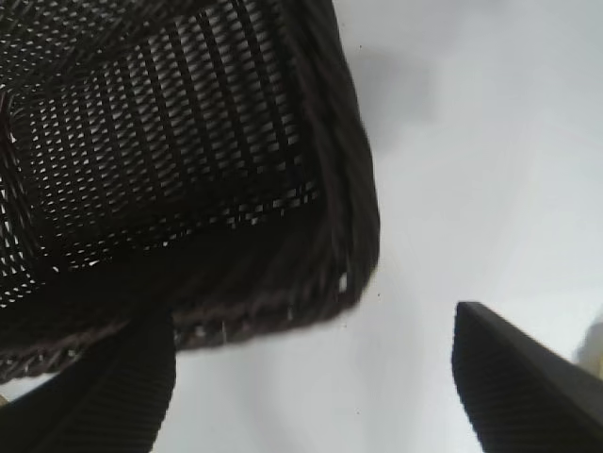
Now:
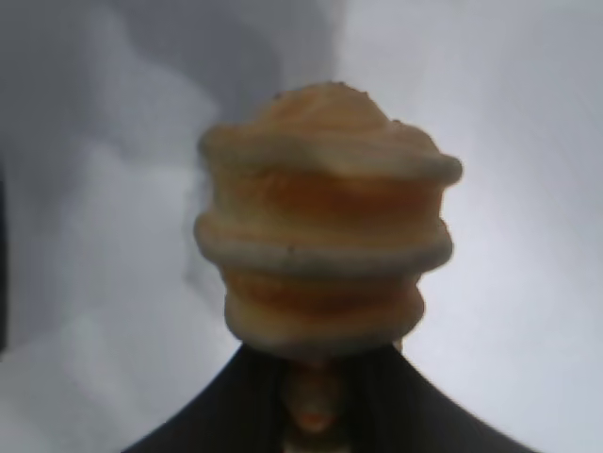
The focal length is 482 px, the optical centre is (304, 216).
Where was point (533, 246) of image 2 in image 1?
out of view
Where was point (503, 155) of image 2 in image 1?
out of view
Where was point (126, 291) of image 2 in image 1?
[360, 317]
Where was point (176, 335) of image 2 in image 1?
[396, 370]
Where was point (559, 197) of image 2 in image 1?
out of view
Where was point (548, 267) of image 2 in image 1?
out of view
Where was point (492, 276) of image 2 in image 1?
out of view
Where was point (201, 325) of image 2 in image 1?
[421, 367]
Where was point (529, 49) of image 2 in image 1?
out of view
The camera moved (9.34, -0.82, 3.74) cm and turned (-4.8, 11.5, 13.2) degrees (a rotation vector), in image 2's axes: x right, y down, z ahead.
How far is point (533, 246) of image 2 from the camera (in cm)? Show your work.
Match in image 1: out of view, so can't triangulate
Depth by eye ≈ 29.1 cm
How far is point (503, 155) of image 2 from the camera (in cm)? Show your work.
Match in image 1: out of view, so can't triangulate
Depth by eye ≈ 28.5 cm
